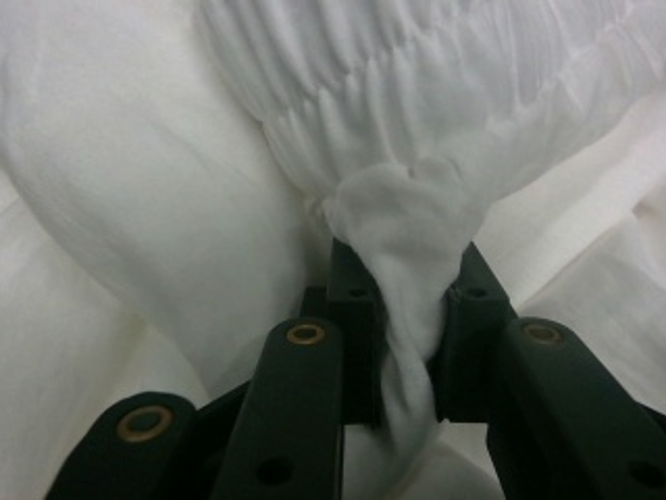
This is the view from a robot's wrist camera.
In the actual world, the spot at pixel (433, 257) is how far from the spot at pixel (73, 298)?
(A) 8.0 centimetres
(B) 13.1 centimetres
A
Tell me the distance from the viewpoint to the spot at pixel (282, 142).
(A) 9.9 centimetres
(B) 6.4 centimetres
A
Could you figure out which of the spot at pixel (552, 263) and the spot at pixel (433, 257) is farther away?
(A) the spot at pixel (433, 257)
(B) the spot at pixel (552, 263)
B
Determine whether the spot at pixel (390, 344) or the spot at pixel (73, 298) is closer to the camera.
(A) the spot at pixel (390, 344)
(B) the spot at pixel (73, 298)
A
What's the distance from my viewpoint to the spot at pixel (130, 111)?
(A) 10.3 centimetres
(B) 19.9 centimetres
A
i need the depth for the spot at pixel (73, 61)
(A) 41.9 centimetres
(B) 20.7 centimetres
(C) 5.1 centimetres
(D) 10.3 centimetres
D
